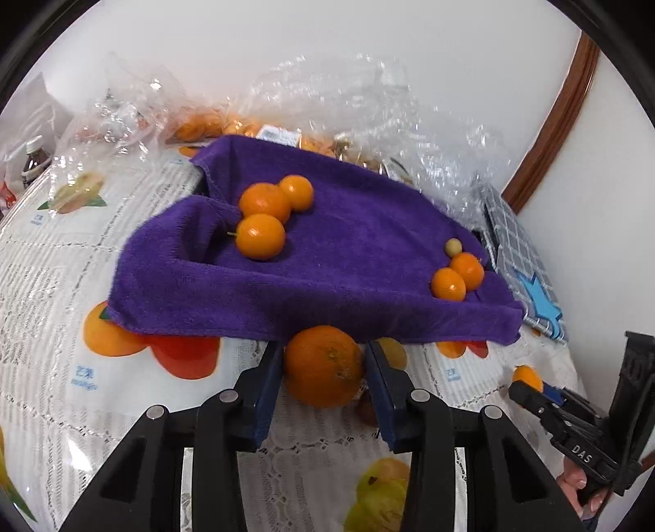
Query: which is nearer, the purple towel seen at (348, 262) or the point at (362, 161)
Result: The purple towel seen at (348, 262)
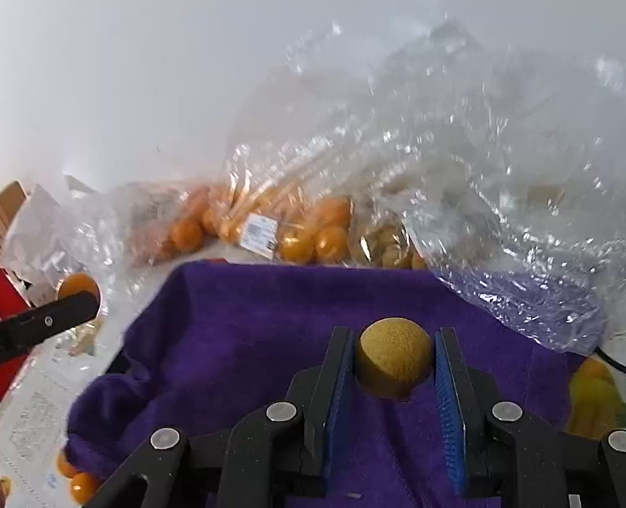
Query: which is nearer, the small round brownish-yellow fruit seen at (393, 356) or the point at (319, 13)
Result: The small round brownish-yellow fruit seen at (393, 356)
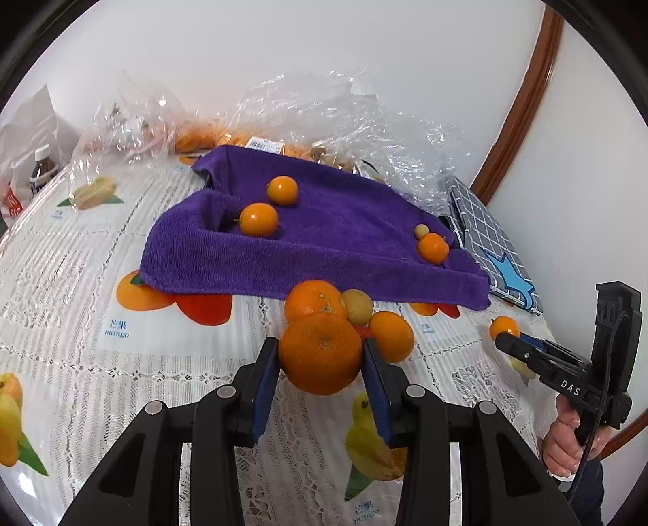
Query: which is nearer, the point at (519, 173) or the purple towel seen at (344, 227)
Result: The purple towel seen at (344, 227)
